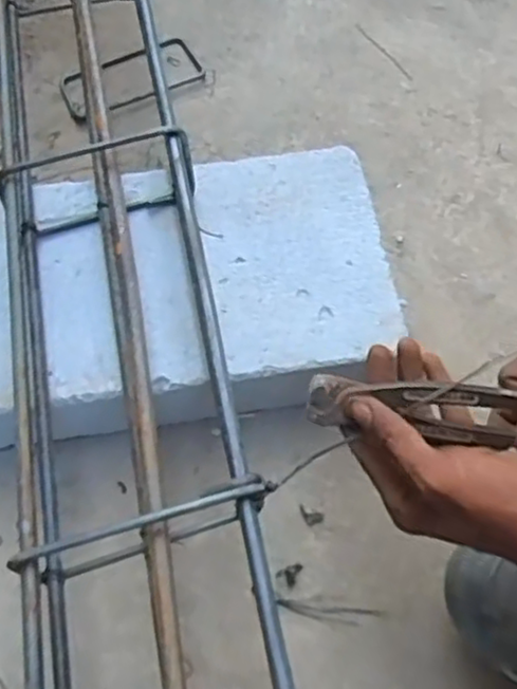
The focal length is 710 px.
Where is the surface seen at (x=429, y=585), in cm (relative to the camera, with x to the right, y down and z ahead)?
(12.0, 16.8, 51.8)

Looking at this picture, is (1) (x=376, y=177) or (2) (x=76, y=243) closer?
(2) (x=76, y=243)

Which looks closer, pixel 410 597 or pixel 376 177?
pixel 410 597

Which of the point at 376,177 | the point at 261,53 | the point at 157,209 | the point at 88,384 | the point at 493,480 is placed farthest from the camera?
the point at 261,53

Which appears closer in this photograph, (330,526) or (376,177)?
(330,526)

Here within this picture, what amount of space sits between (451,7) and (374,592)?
0.612 metres

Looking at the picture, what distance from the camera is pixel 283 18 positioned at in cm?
74.7

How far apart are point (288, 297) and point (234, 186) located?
0.111 m

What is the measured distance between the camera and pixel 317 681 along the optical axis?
1.640 ft

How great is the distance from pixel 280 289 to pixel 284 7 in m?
0.393

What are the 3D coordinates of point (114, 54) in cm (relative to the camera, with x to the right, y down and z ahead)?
(-15.4, -31.0, 73.6)

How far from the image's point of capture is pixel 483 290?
61.3 cm

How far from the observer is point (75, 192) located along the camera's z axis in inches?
22.38

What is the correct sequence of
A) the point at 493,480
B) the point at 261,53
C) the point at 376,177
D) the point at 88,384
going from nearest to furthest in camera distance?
the point at 493,480 < the point at 88,384 < the point at 376,177 < the point at 261,53

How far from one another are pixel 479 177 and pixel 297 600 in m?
0.412

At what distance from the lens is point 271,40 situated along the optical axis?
737 mm

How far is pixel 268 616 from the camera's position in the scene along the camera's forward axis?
0.388 meters

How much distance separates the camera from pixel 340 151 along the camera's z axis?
58.7cm

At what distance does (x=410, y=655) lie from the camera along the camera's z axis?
0.503 meters

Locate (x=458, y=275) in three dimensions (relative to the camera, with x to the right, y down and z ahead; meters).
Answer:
(0.175, -0.061, 0.619)

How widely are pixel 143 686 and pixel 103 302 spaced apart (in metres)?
0.262

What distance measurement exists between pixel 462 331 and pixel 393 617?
23.3 cm

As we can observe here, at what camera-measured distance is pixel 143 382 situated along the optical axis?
44.9 centimetres
